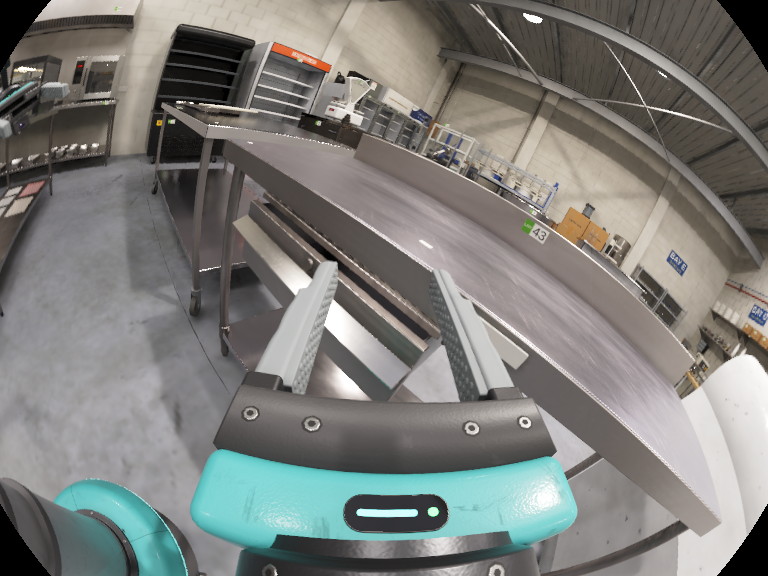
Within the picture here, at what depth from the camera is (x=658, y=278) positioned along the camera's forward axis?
184.17 inches

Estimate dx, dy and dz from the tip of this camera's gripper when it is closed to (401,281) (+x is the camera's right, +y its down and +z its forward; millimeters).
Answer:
(24, -2, 190)

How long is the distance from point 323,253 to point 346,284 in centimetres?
34.4

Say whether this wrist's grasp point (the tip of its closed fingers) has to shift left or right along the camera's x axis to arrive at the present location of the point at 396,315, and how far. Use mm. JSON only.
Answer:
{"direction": "right", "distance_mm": 28}

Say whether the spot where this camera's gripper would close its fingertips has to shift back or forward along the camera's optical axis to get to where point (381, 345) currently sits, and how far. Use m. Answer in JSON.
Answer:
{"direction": "forward", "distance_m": 0.185}

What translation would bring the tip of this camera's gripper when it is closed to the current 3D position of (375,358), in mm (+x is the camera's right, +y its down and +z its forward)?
(-11, 99, 172)

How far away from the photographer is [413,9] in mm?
3994

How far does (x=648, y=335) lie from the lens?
532 millimetres

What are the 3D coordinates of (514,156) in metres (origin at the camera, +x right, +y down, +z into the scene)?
(3.878, -3.908, 6.563)

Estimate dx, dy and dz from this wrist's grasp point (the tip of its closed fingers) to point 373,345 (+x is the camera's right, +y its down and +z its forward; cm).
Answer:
(-1.4, 8.4, 18.4)

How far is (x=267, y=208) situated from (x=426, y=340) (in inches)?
15.71

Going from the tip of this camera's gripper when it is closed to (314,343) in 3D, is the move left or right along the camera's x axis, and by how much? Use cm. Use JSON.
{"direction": "left", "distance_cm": 2.9}

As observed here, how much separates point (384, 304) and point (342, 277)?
0.235 meters

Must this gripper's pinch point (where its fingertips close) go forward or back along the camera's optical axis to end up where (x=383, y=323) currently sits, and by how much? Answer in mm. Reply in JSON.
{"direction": "forward", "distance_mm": 180}

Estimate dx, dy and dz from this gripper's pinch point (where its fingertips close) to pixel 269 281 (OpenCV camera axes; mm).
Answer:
(-231, -6, 333)

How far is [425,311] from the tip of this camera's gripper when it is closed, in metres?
0.190

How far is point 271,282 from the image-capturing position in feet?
1.629

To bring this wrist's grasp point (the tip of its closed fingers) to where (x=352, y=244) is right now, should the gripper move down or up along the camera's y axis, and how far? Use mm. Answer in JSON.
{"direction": "up", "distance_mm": 59}

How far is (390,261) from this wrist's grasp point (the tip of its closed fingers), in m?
0.196

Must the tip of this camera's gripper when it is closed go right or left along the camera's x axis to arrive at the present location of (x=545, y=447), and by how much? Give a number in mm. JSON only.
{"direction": "right", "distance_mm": 39}
